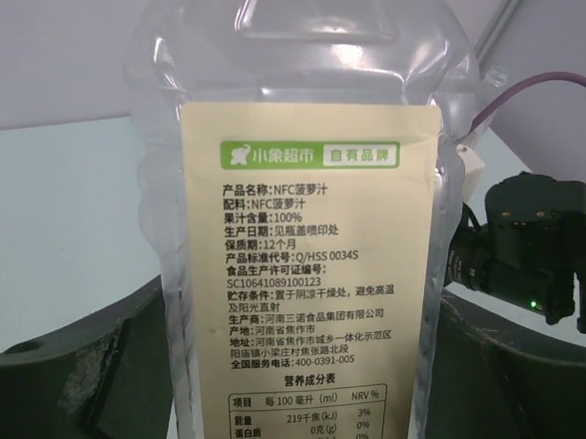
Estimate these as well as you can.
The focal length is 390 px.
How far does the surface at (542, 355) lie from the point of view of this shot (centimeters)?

6.2 centimeters.

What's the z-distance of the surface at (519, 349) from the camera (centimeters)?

6.8 centimeters.

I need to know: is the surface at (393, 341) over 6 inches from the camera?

No.

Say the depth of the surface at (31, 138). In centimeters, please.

60.1 centimeters.

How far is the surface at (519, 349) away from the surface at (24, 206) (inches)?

24.2 inches.

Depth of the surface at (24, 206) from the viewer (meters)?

0.530 meters.

